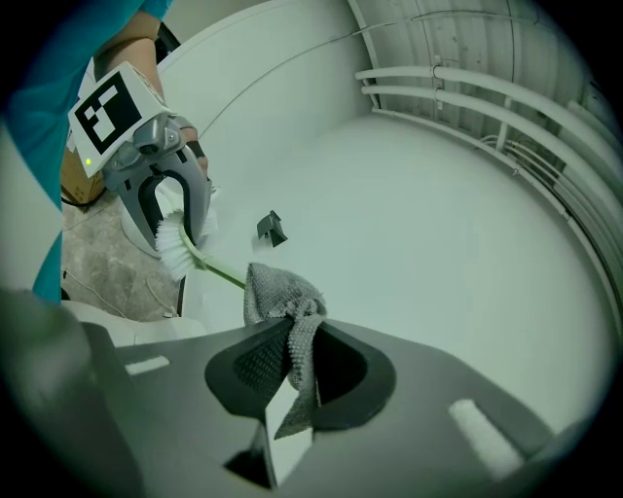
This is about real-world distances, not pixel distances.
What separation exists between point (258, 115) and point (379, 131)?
113.8cm

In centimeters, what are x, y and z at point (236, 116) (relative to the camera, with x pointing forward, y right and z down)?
(103.4, -69.5, -122.1)

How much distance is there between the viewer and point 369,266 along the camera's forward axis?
22.03 inches

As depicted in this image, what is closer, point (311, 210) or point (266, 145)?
point (311, 210)

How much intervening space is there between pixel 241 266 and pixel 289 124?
145.8cm

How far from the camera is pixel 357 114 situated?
4.413ft

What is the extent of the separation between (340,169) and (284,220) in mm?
522

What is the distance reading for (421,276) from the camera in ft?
1.493

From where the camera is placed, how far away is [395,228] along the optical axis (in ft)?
1.934

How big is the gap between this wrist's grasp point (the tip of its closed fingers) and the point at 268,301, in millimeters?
27

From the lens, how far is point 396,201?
65.0 centimetres

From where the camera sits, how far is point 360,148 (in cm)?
99.5

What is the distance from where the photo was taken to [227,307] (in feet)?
2.396

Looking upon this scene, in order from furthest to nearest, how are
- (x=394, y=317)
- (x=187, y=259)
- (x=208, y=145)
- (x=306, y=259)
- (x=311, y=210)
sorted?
1. (x=208, y=145)
2. (x=311, y=210)
3. (x=306, y=259)
4. (x=394, y=317)
5. (x=187, y=259)

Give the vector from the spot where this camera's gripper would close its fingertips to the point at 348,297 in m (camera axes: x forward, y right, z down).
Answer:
(0.427, 0.154, 0.147)

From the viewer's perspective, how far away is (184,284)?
1018mm

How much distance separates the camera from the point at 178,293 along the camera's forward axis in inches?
37.44

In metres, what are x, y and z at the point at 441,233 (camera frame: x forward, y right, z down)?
(0.489, 0.549, -0.046)

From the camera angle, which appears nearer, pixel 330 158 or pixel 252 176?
pixel 330 158

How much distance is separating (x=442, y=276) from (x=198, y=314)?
133.2cm

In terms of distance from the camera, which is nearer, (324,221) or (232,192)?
(324,221)

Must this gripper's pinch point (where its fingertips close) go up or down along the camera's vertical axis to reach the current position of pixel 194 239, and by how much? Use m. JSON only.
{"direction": "up", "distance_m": 0.059}

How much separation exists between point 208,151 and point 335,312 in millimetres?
1753

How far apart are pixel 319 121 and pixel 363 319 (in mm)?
1822

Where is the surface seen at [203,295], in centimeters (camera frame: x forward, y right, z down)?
(85.8, -72.9, 34.8)

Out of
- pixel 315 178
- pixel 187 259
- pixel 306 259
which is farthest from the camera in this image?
pixel 315 178

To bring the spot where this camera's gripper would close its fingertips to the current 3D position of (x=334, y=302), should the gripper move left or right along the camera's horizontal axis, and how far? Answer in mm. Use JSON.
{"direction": "right", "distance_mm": 103}
